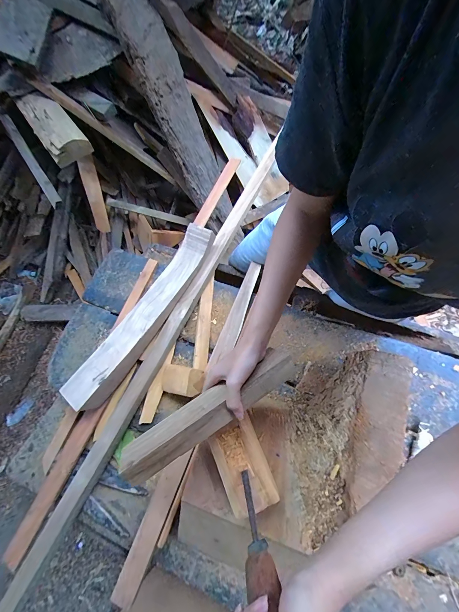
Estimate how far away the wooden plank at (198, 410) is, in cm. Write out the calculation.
Opposite edges: (120, 473), (291, 358)
True span ≈ 29.6 cm
Span in the image = √((291 − 120)² + (473 − 358)²) = 206 px
Focal length ≈ 260 px
Distance = focal length × true span / span in the image = 260 × 29.6 / 206 = 37.4 cm
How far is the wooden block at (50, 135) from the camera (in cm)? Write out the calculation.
Opposite edges: (28, 94), (77, 161)
True span ≈ 26.1 cm
Span in the image = √((77 − 28)² + (161 − 94)²) = 83 px
Distance = focal length × true span / span in the image = 260 × 26.1 / 83 = 81.8 cm
